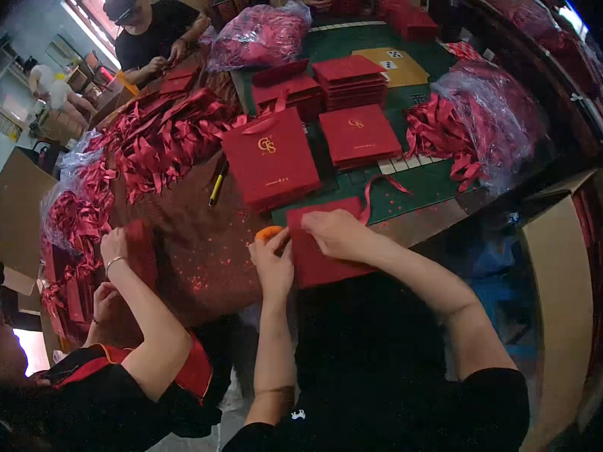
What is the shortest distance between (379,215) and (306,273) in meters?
0.168

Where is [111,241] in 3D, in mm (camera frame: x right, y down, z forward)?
(-402, 33, 367)

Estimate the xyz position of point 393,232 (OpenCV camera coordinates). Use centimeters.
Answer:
(16.6, 1.2, 39.5)

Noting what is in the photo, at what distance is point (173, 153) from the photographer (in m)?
0.498

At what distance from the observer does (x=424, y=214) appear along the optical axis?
1.295ft

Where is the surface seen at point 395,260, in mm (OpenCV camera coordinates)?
(139, 51, 319)

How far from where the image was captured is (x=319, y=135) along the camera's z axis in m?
0.457

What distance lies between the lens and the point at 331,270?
37.6 centimetres

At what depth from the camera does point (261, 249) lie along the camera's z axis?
38.0cm

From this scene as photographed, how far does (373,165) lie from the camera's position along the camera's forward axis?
0.439 metres

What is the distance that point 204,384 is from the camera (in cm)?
43.7

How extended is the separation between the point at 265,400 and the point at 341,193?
0.396 meters

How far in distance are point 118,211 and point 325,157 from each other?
2.062ft

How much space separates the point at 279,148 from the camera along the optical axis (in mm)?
391

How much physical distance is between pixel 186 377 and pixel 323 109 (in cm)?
70.1

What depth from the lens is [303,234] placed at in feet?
1.272

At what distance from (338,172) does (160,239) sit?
0.443 metres
